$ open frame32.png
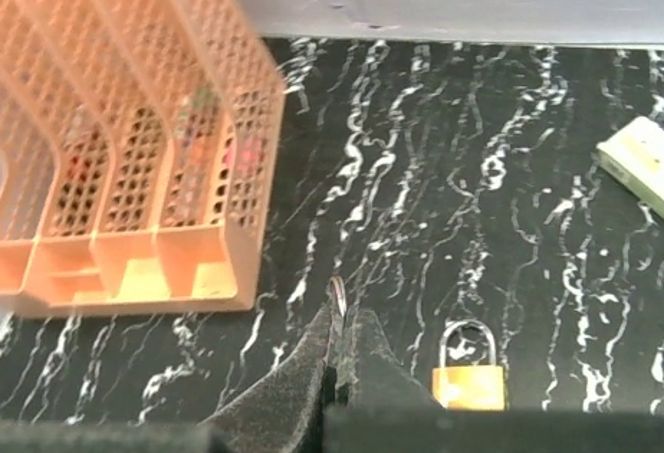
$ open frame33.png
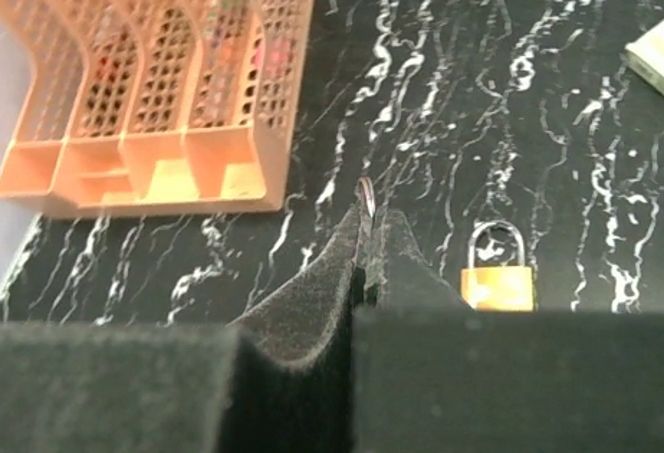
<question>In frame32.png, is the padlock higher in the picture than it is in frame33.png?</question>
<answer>no</answer>
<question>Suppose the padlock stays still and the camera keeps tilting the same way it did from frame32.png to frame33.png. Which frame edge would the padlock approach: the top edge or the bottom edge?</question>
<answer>the top edge</answer>
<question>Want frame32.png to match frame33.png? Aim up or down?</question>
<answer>down</answer>
